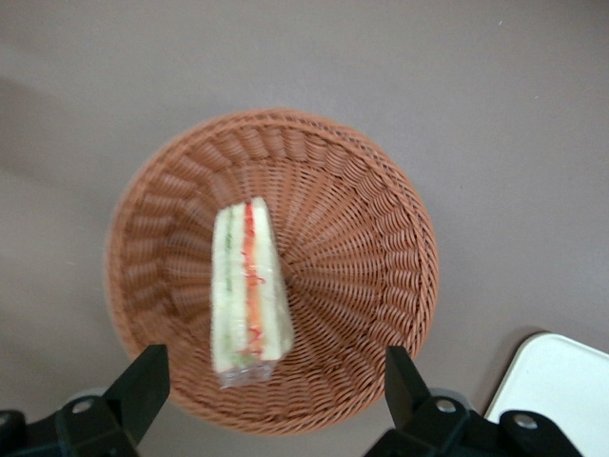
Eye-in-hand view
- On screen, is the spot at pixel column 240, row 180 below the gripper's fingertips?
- No.
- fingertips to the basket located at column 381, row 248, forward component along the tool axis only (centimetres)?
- Still 20.2cm.
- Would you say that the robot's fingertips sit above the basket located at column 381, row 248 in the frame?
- No.
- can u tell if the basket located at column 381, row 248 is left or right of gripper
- I'd say right.
